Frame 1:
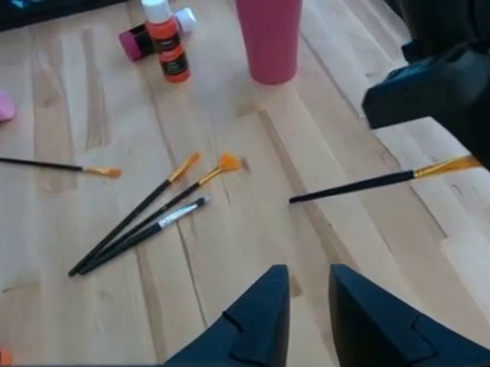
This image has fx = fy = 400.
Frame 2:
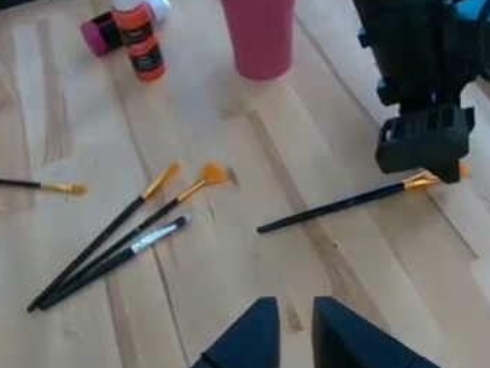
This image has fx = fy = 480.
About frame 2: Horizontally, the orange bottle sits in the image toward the left.
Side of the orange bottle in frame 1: left.
